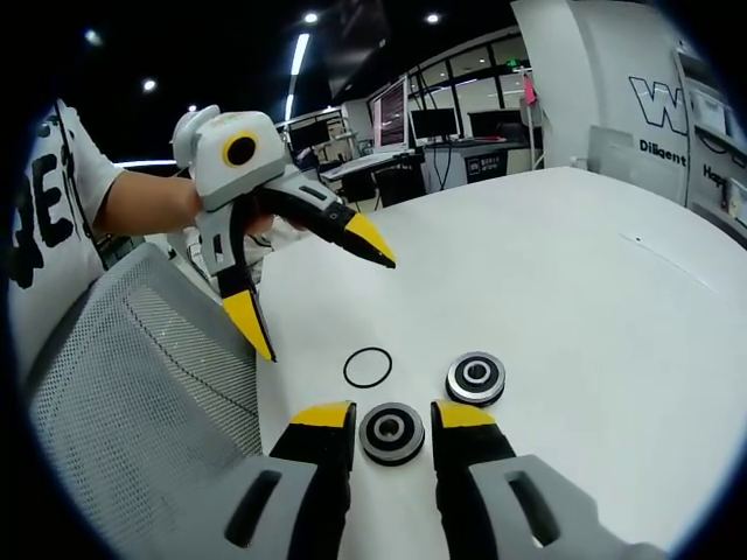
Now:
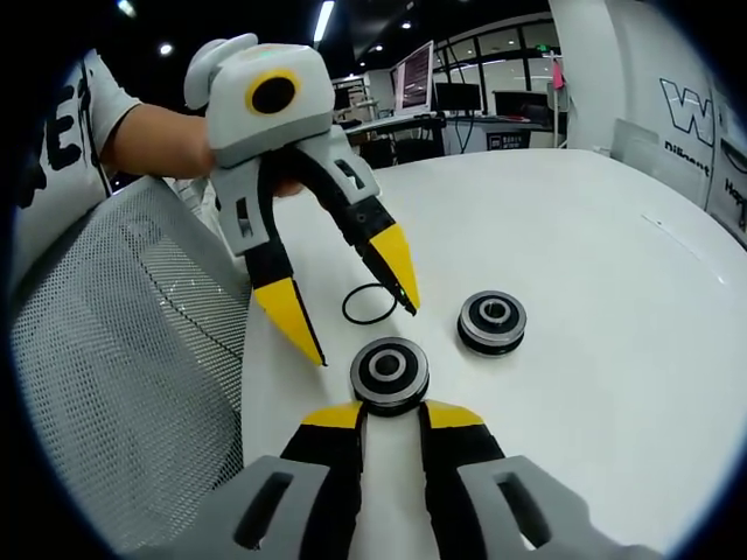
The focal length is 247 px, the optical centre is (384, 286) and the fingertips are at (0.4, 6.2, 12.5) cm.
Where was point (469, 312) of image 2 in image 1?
[455, 375]
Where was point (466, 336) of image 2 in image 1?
[453, 396]
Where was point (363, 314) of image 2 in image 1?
[363, 378]
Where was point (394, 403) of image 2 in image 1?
[397, 458]
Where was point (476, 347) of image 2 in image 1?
[464, 402]
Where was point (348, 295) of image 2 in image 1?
[348, 360]
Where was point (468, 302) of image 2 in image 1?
[453, 366]
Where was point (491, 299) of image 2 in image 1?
[474, 361]
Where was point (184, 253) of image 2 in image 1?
[189, 321]
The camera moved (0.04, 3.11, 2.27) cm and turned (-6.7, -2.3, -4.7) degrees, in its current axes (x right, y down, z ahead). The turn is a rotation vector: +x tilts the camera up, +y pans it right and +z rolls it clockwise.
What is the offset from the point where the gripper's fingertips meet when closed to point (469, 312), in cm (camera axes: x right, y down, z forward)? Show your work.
Match in image 1: (455, 375)
Lens distortion: too large to triangulate
Depth ~ 14.2 cm
Right of the camera ~ 5.1 cm
Down from the camera ~ 1.6 cm
From the fingertips = (right, down, depth) - fingertips = (5.1, 1.6, 14.2) - (0.4, 6.2, 12.5) = (4.7, -4.6, 1.7) cm
Between the fingers? no
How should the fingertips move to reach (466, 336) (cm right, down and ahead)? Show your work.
Match in image 1: (453, 396)
Lens distortion: too large to triangulate
Depth ~ 13.5 cm
Right of the camera ~ 4.7 cm
Down from the camera ~ 2.9 cm
From the fingertips = (right, down, depth) - fingertips = (4.7, 2.9, 13.5) - (0.4, 6.2, 12.5) = (4.3, -3.3, 1.0) cm
Between the fingers? no
